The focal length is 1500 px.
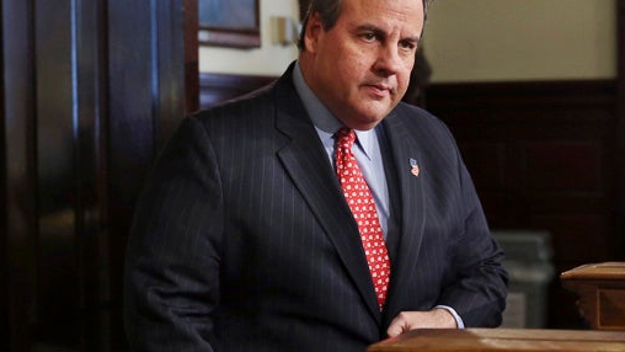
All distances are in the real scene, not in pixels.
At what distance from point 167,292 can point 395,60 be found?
457 mm

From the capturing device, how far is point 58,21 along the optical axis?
179 inches

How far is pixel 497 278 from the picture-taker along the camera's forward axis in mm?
2391

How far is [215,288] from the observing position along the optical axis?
214cm

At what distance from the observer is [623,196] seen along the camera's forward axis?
321 inches

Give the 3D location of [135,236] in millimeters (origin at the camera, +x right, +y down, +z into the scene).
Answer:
(-254, 88, 2173)

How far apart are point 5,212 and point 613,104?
426 centimetres

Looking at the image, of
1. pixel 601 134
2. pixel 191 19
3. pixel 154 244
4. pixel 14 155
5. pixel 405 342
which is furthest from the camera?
pixel 601 134

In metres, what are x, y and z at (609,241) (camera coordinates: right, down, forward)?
(1.63, 0.36, 8.17)

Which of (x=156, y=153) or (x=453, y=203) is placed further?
(x=156, y=153)

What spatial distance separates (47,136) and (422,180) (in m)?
2.46

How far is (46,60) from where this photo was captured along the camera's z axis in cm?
460

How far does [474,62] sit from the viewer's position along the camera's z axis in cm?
842

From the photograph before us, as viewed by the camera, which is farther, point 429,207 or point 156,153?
point 156,153

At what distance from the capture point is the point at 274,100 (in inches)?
88.9

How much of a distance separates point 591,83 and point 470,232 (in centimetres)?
595

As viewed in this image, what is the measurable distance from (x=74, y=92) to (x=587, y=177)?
4.37m

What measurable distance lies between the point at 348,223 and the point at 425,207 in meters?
0.17

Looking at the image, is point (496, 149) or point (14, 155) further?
point (496, 149)

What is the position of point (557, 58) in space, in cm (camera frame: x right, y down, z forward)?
(136, -65, 829)

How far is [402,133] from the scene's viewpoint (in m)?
2.35

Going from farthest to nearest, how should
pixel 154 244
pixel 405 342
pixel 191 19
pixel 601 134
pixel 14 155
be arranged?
pixel 601 134, pixel 14 155, pixel 191 19, pixel 154 244, pixel 405 342

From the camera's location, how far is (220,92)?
5.86 m
